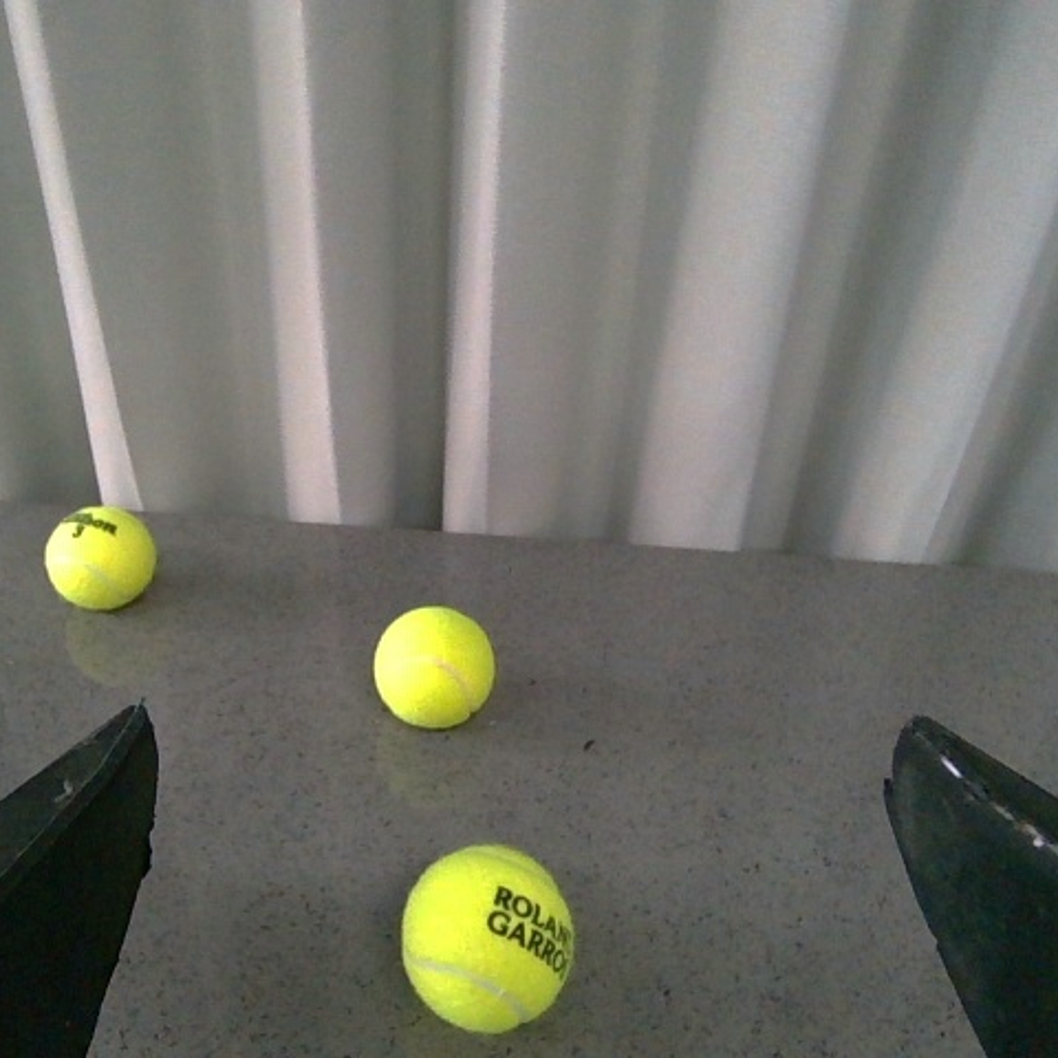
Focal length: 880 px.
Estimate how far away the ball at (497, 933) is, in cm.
33.5
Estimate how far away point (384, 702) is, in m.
0.49
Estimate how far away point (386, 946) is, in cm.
38.0
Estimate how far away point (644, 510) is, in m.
0.70
